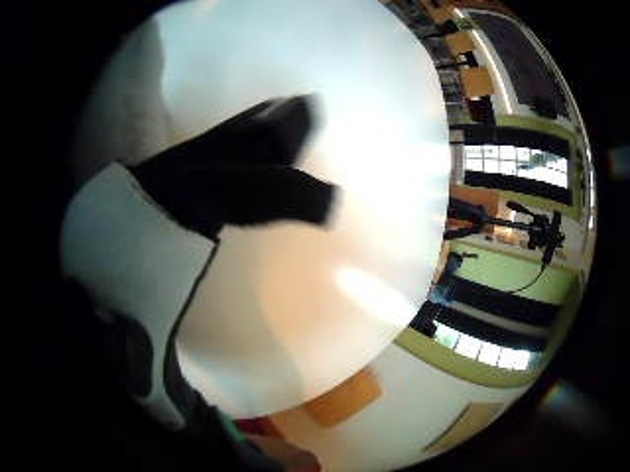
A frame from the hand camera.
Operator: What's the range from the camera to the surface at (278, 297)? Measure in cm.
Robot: 7.3
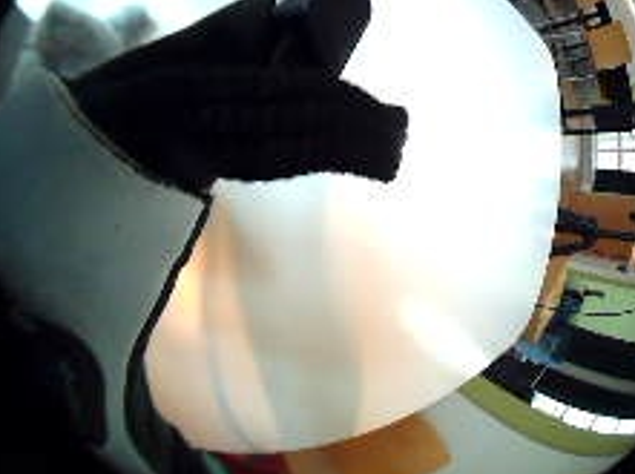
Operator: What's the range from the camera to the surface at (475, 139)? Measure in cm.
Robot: 17.2
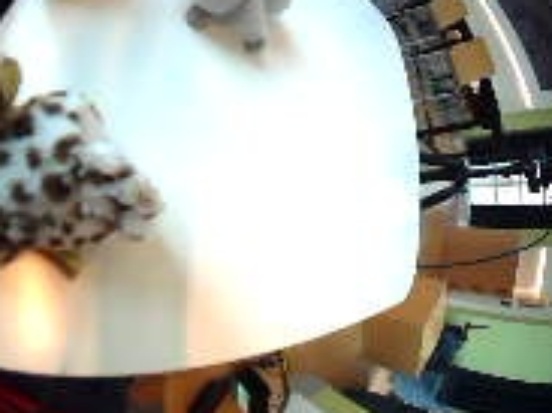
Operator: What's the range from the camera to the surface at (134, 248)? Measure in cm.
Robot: 16.1
